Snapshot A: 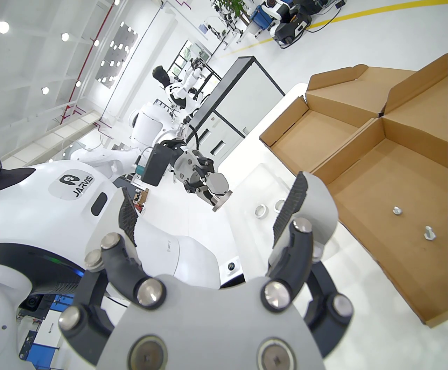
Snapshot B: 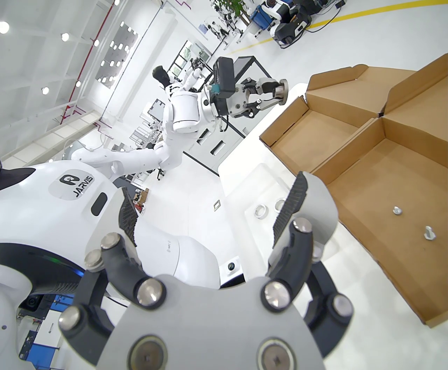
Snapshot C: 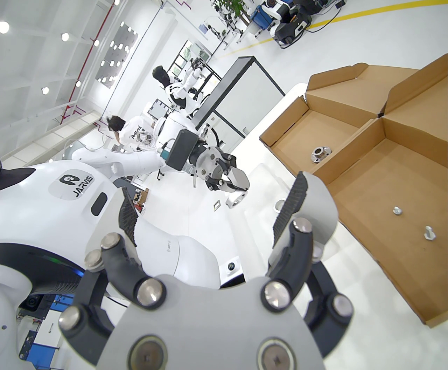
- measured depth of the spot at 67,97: 4718mm.
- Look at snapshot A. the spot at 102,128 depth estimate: 5479mm.
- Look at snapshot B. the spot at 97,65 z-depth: 4532mm.
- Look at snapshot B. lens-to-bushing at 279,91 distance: 368mm.
